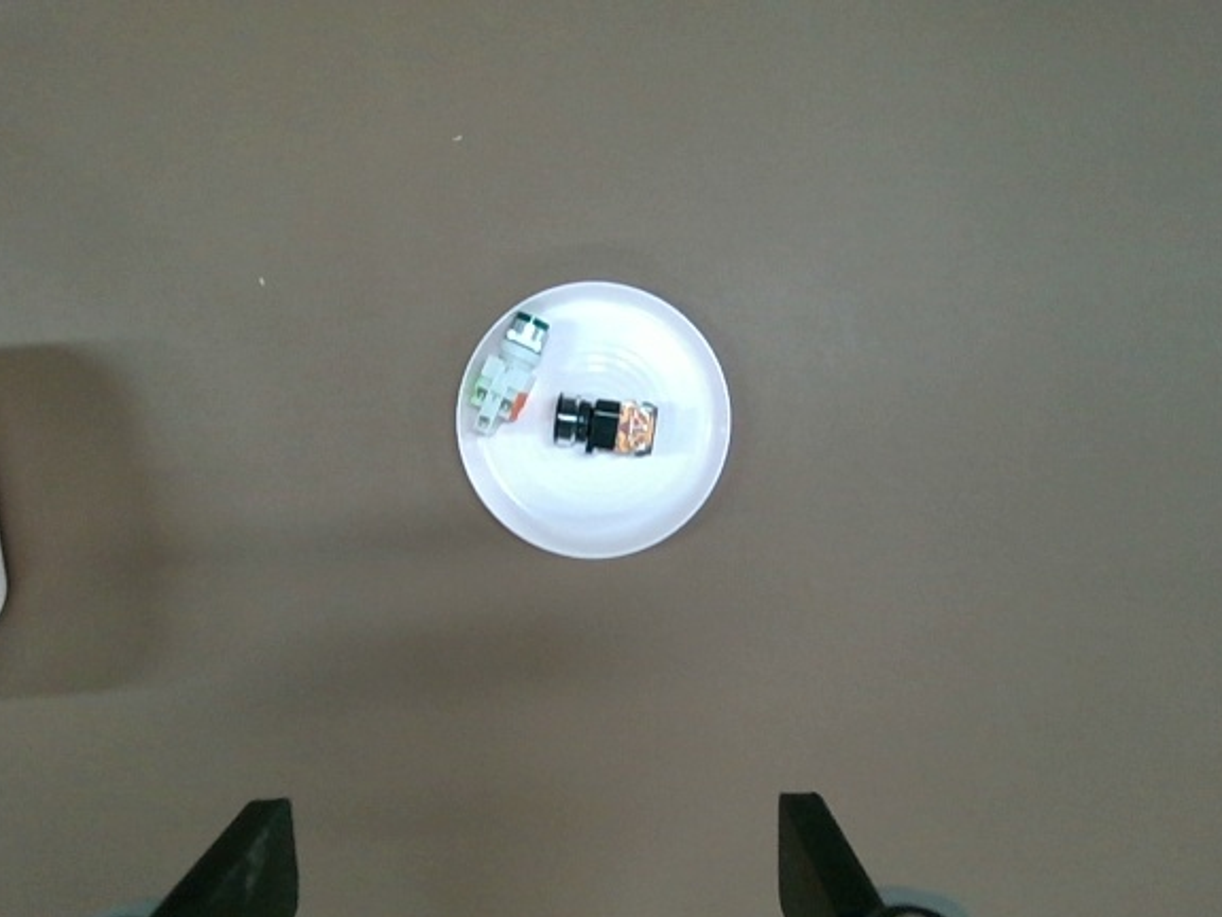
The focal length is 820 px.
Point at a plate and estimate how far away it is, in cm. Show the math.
Pixel: (620, 344)
Opposite edges: (592, 283), (592, 557)
Size in the image = 557 - 283 = 274 px
Actual size ≈ 18.5 cm
Depth = focal length * actual size / size in the image = 820 * 18.5 / 274 = 55.4 cm
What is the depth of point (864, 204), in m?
0.543
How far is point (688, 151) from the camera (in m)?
0.545
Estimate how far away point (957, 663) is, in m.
0.575
